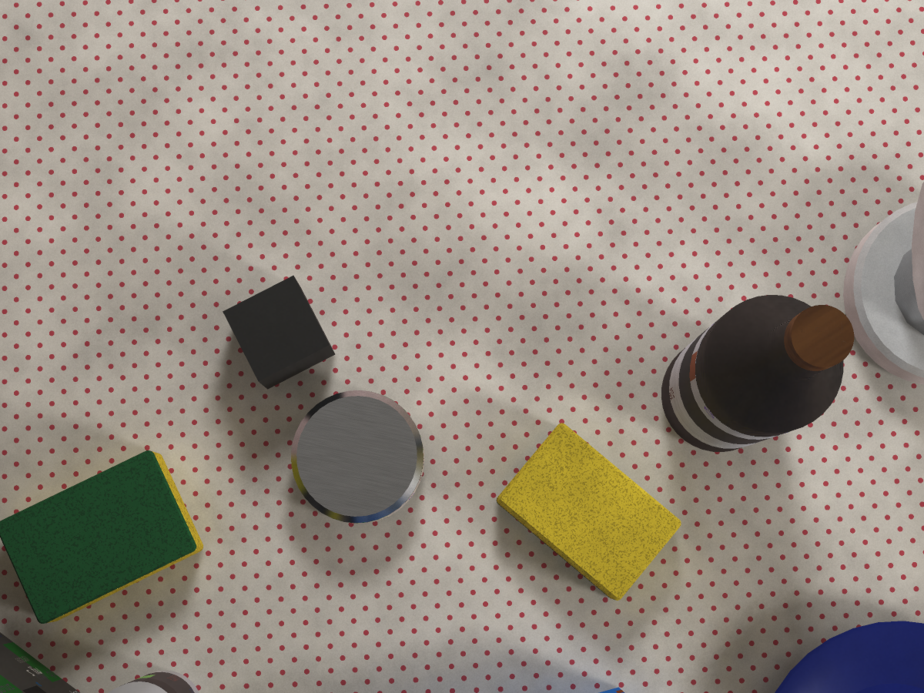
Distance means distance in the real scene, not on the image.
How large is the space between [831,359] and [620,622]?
0.338m

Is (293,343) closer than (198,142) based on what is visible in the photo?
Yes

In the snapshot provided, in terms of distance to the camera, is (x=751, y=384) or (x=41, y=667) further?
(x=41, y=667)

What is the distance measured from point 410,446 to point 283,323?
4.43 inches

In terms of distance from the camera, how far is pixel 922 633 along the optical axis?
39.97 inches

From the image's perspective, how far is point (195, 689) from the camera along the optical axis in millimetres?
1022

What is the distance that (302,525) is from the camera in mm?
1042

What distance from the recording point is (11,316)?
105.8cm

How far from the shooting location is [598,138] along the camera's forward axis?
107.5cm

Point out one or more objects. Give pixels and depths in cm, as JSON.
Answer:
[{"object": "can", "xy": [357, 456], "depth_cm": 101.3}, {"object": "block", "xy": [279, 333], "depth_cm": 100.7}]

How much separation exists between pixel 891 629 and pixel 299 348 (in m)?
0.418

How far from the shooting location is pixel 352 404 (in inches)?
40.03

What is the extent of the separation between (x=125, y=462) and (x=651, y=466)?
1.122 ft

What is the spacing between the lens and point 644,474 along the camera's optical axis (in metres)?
1.047

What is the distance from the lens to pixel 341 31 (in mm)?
1083

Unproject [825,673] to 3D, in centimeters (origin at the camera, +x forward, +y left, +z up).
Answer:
(101.7, -23.3, -20.9)

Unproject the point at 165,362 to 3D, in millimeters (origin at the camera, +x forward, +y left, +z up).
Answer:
(1055, 197, -10)

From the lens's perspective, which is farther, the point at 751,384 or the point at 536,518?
the point at 536,518
